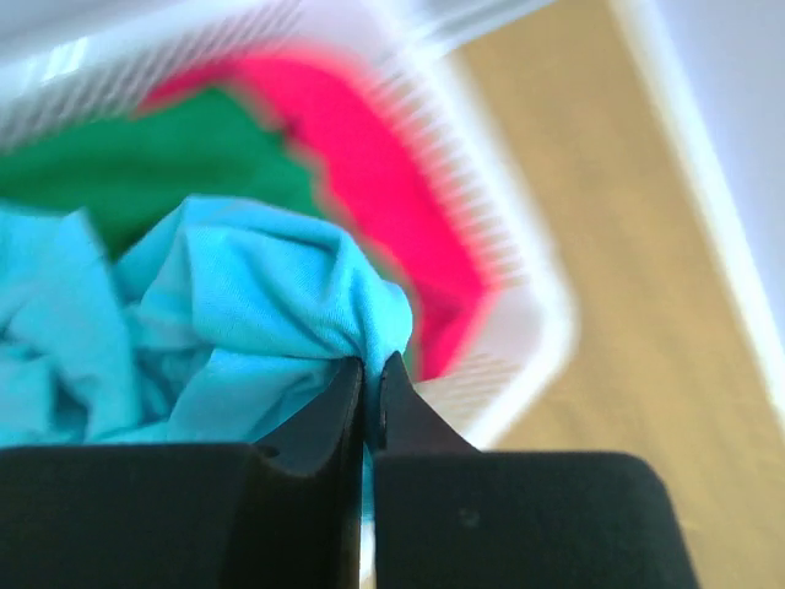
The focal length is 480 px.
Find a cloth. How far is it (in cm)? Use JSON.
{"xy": [303, 91], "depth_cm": 27.7}
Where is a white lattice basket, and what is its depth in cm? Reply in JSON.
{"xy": [91, 64], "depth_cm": 21.9}
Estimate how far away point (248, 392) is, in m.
0.135
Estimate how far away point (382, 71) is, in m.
0.282
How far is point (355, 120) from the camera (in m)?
0.288
